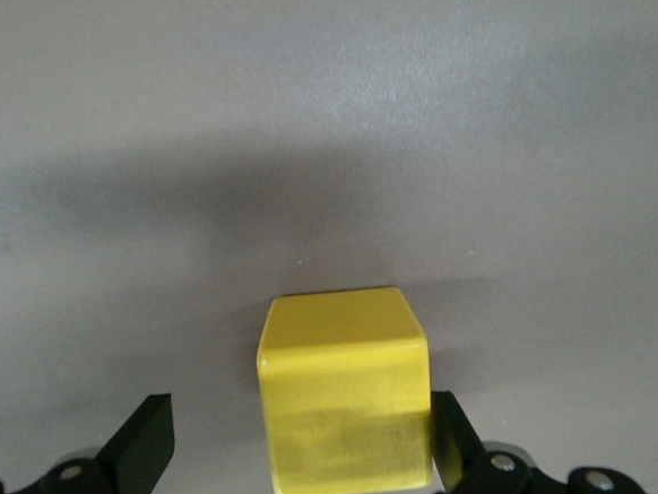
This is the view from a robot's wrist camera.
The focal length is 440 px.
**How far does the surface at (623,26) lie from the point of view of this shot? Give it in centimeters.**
14.8 centimeters

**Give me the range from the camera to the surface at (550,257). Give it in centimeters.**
16.7 centimeters

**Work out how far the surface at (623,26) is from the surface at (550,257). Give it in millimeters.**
84 millimeters

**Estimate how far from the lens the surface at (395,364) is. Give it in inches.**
5.0 inches

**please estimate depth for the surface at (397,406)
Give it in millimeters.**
130 millimeters

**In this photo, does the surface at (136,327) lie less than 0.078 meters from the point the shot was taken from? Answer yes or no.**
no

